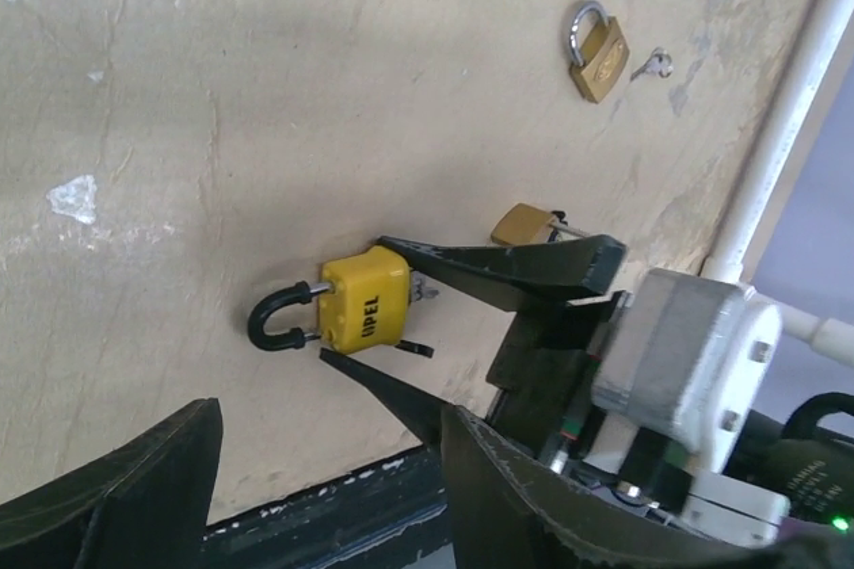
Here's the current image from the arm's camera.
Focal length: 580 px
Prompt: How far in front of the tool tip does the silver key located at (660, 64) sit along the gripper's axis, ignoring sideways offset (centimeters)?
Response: Close to 30.2 cm.

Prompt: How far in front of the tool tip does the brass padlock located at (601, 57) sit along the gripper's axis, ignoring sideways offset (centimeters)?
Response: Close to 24.8 cm.

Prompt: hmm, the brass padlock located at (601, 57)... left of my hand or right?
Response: Easy: right.

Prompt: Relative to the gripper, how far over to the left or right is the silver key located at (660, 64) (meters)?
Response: Something like 0.210 m right.

